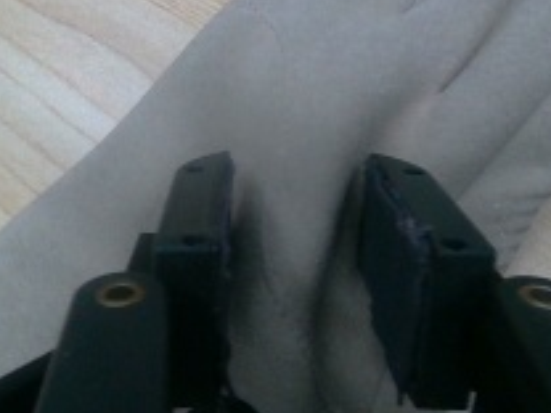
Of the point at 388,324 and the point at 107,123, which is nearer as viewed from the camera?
the point at 388,324

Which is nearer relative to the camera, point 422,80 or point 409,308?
point 409,308

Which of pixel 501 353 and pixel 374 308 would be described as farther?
pixel 374 308

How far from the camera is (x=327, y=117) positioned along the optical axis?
0.104 metres

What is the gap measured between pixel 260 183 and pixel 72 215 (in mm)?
34

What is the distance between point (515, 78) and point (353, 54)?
0.103 feet

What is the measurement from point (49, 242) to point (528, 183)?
0.280 feet

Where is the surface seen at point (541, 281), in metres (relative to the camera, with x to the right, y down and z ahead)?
(0.032, 0.009, 0.073)

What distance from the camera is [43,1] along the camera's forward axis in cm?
13.5

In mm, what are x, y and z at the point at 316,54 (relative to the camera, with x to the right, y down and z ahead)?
(8, -30, 114)

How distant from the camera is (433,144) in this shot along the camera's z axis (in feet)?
0.353

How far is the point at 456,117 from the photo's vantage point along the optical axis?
10.9 centimetres

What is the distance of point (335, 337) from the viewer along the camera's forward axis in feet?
0.302

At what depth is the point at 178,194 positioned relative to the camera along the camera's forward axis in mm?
84

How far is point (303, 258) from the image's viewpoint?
3.77 inches

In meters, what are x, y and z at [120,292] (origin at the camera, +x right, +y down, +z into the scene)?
(-0.019, 0.010, 0.069)

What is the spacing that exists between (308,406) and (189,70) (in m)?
0.067

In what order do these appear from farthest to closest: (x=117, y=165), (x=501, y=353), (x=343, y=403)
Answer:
(x=117, y=165), (x=343, y=403), (x=501, y=353)

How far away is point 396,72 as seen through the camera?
0.113 metres

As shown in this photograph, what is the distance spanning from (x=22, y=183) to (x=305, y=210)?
0.060 metres

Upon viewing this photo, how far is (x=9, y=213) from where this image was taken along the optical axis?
0.112 metres

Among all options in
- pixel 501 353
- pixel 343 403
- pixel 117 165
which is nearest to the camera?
pixel 501 353
